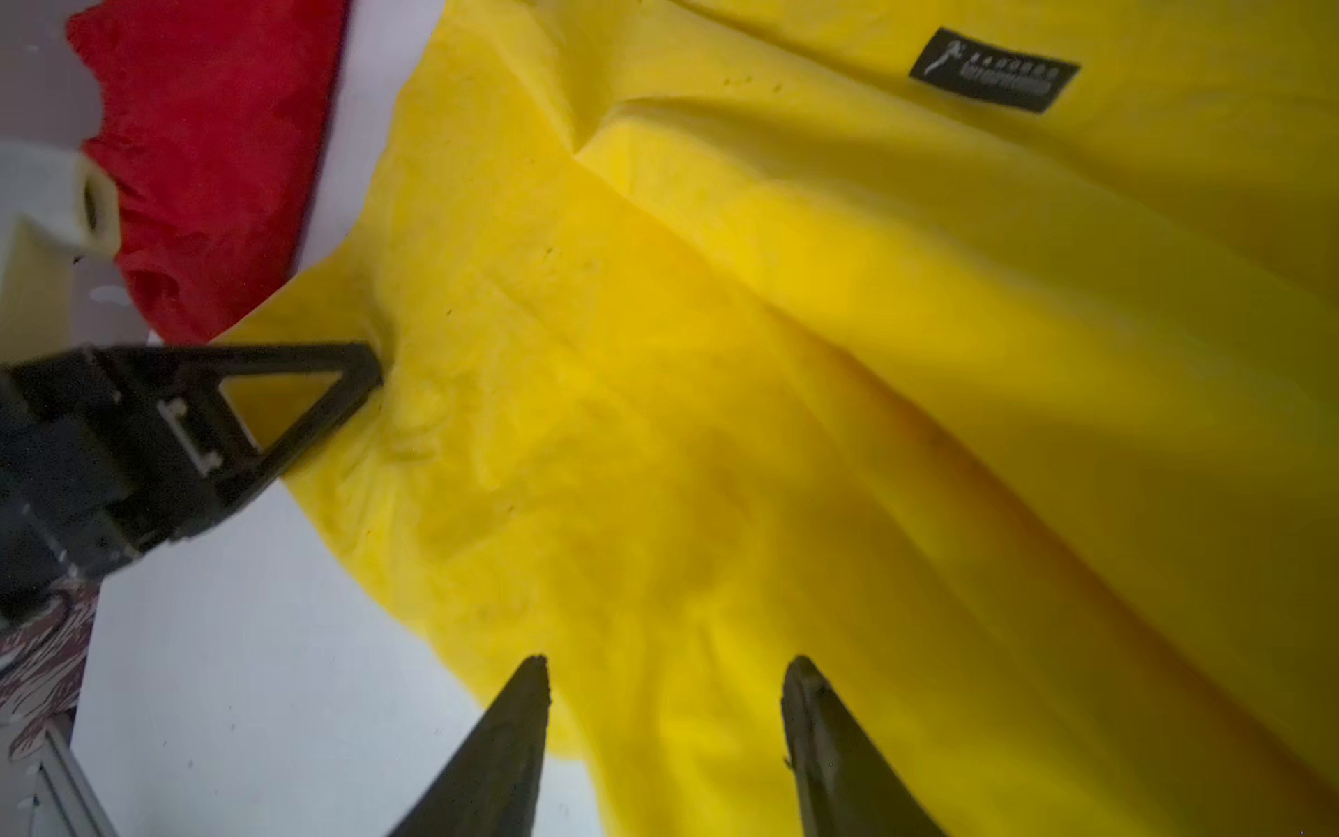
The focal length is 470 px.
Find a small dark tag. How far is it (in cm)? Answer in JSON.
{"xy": [978, 71], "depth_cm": 13.1}
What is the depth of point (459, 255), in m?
0.216
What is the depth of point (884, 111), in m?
0.128
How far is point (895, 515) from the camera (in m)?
0.125
